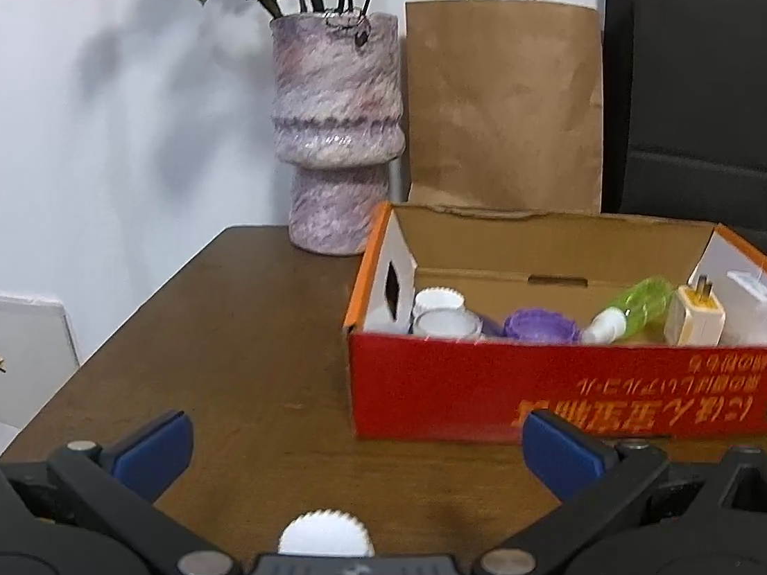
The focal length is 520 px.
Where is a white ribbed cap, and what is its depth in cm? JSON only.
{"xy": [325, 532], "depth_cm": 19.9}
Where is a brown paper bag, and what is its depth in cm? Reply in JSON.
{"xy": [502, 75], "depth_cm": 46.7}
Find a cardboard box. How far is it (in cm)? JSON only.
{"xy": [414, 388], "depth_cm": 25.6}
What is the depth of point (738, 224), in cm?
42.7
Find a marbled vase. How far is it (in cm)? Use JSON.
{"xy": [336, 66], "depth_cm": 42.8}
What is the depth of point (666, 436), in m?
0.26
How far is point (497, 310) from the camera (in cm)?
41.0
